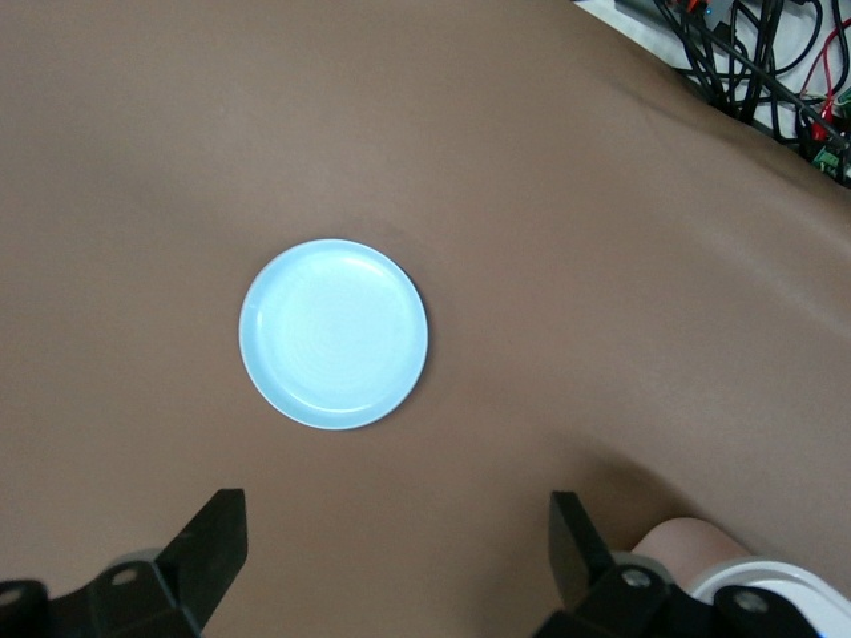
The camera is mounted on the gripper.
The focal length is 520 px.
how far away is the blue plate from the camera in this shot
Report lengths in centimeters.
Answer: 51.2 centimeters.
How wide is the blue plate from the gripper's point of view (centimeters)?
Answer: 18.6 centimeters.
